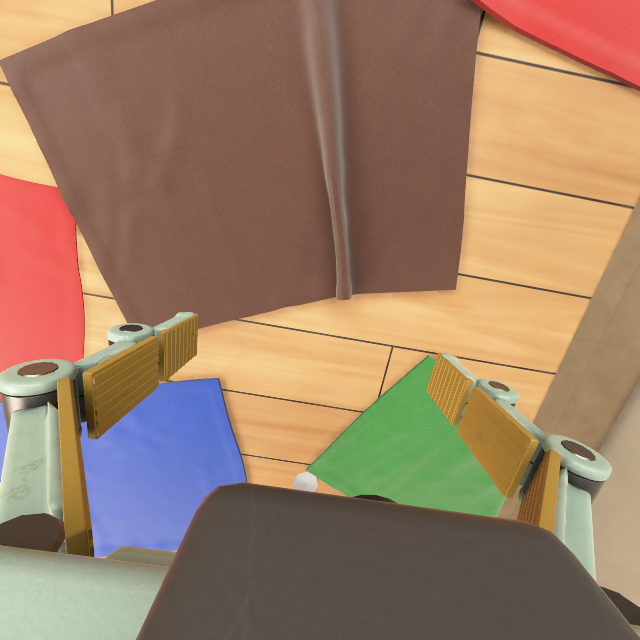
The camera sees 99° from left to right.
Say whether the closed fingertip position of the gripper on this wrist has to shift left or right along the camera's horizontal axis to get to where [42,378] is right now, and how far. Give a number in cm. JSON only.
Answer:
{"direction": "left", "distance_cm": 9.8}

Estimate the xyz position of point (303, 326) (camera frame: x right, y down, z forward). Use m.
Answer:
(-0.020, 0.008, 0.334)

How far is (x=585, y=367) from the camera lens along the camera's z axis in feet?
3.841

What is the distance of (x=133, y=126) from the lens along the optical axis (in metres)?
0.271

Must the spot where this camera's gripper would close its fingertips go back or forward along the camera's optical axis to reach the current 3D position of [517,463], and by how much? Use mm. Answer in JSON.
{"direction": "back", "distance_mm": 85}

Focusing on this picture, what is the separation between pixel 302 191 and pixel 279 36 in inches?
5.17

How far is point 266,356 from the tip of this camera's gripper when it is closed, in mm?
158

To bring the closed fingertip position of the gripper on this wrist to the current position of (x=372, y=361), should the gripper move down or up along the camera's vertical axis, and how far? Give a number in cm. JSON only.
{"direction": "down", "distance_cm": 2.8}

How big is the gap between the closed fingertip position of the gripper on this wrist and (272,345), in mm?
149

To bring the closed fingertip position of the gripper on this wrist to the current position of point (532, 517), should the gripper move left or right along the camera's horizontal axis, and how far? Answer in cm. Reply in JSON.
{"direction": "right", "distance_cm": 6.6}

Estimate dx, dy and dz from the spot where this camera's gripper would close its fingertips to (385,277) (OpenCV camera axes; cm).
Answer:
(7.7, -7.3, 10.7)

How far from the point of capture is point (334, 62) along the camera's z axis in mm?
243

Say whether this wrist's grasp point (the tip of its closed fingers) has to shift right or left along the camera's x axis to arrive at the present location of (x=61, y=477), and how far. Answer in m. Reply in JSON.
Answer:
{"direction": "left", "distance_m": 0.060}

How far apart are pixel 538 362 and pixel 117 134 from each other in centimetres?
53.9

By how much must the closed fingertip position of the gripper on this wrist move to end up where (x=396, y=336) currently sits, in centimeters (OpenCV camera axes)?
(9.7, -0.4, 13.2)

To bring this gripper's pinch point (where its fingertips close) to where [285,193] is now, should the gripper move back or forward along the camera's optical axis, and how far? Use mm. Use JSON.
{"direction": "forward", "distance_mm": 84}

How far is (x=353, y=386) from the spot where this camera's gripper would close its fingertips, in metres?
0.171

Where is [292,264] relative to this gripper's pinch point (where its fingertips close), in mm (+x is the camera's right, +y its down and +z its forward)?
(-29, -87, 104)

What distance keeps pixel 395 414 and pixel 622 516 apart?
1.601 metres

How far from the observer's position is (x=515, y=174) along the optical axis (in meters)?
0.283
